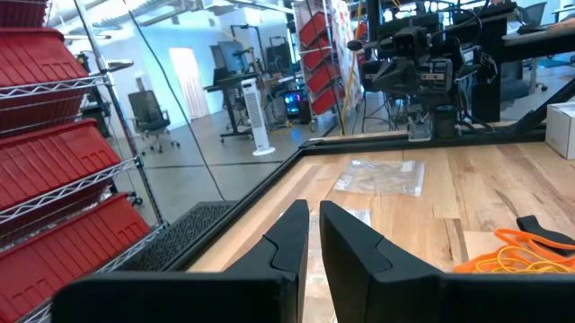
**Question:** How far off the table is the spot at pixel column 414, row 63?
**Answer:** 8.0 inches

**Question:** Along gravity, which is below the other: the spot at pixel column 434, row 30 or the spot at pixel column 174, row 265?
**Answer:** the spot at pixel column 174, row 265

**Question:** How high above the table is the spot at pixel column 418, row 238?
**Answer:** 0.0 inches

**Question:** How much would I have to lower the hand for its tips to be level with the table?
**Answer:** 7.9 inches

